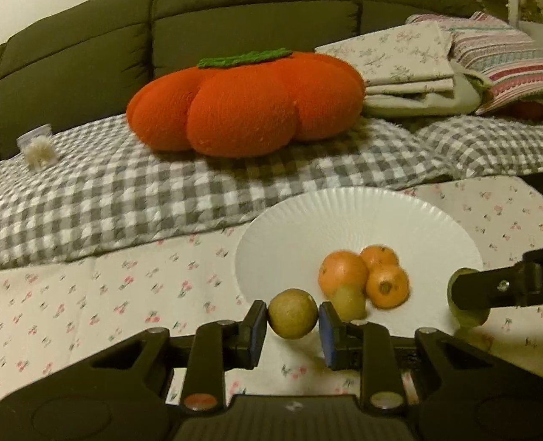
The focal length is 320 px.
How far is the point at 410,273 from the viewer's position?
25.9 centimetres

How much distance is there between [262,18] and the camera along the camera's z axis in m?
0.72

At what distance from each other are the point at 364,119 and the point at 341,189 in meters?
0.25

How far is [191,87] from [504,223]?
1.372ft

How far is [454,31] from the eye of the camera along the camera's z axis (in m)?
0.52

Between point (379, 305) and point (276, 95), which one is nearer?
point (379, 305)

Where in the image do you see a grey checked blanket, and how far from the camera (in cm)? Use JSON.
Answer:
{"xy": [148, 186], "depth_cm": 35.9}

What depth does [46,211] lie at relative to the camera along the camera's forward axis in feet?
1.11

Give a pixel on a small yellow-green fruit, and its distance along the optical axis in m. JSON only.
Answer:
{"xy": [350, 301], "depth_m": 0.212}

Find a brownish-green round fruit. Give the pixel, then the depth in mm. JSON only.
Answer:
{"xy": [292, 312], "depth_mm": 142}

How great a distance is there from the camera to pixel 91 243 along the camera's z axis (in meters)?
0.33

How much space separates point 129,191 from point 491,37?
2.510 feet

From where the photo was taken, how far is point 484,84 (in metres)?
0.45

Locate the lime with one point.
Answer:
(469, 320)

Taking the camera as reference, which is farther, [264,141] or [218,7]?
[218,7]

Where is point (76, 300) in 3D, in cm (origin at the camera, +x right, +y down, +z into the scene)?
(-21.1, 8.2, 28.5)

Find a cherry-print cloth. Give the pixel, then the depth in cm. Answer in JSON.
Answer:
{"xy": [85, 301], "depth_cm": 28.3}

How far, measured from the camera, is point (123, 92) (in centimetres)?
72.7

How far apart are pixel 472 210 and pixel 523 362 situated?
0.22m

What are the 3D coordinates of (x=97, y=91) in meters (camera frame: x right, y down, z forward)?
(-0.472, -0.350, 0.709)

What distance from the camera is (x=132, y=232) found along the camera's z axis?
34.0 cm

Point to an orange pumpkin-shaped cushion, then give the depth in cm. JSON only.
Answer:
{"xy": [246, 106], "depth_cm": 33.1}

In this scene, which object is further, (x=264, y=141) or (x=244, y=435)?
(x=264, y=141)
